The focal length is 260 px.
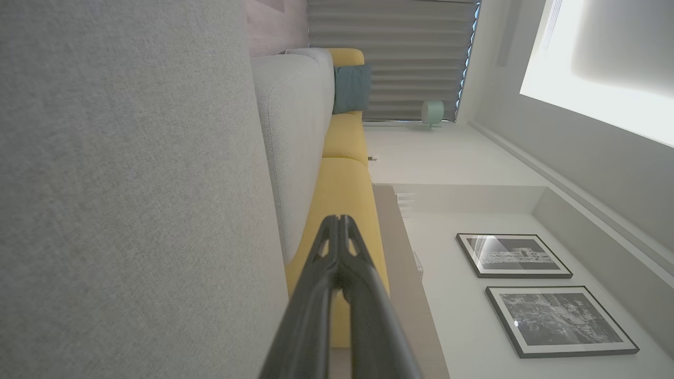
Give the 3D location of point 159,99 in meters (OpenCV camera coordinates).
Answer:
(-0.123, -0.070, 0.175)

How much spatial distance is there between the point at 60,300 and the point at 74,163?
66 mm

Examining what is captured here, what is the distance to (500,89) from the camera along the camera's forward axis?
10.029ft

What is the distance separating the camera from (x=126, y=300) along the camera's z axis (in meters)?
0.151

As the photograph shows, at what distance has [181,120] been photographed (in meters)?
0.197

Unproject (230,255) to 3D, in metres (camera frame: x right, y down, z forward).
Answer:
(-0.115, 0.059, 0.278)

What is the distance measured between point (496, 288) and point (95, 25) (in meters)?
1.952

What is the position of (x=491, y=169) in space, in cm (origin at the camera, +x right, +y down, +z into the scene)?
(145.8, -30.2, 241.2)

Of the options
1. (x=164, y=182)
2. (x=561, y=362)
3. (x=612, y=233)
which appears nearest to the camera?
(x=164, y=182)

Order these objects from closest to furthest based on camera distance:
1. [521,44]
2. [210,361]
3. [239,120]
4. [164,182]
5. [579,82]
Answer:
[164,182]
[210,361]
[239,120]
[579,82]
[521,44]

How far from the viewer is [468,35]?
314.0 cm

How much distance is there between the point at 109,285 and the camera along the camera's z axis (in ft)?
0.460

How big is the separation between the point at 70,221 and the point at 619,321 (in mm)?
2263

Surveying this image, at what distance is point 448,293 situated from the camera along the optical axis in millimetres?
1581

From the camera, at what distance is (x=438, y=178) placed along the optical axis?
7.279ft

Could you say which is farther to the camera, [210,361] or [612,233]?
[612,233]

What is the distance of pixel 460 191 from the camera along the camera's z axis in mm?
2171

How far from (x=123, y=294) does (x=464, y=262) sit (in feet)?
6.486

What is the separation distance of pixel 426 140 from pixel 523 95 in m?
1.075

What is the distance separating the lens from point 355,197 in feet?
4.332

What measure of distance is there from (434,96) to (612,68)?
199.9cm

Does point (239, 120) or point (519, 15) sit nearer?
point (239, 120)

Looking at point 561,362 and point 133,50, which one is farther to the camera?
point 561,362
